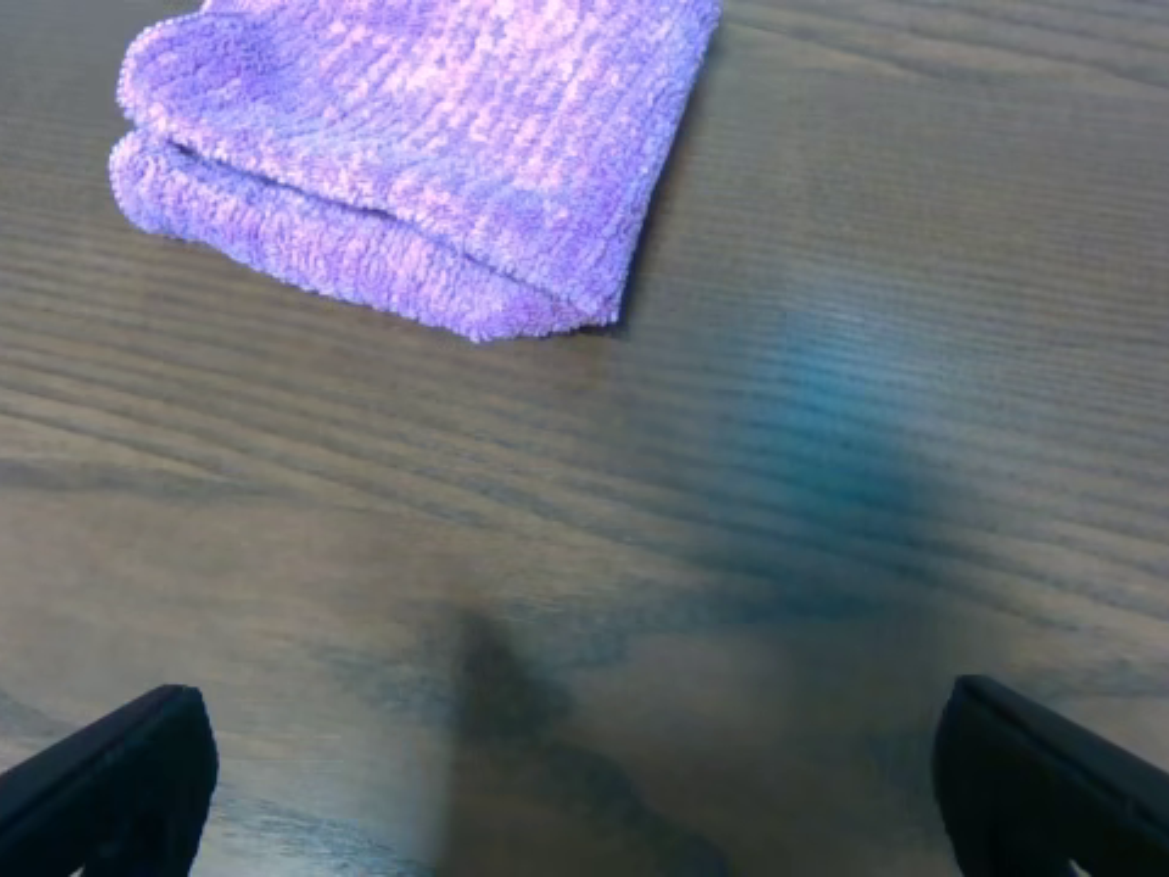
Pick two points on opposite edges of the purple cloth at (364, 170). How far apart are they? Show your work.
Physical span ≈ 15.2 cm
Opposite edges: (110, 170), (658, 170)
Apparent span = 658 - 110 = 548 px
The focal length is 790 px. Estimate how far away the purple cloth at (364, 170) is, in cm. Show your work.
Depth = focal length * physical span / apparent span = 790 * 15.2 / 548 = 21.9 cm
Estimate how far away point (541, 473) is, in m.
0.198
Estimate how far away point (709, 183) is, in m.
0.240
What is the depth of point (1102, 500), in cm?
18.7
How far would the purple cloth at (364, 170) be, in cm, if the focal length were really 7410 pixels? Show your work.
Depth = focal length * physical span / apparent span = 7410 * 15.2 / 548 = 205.5 cm
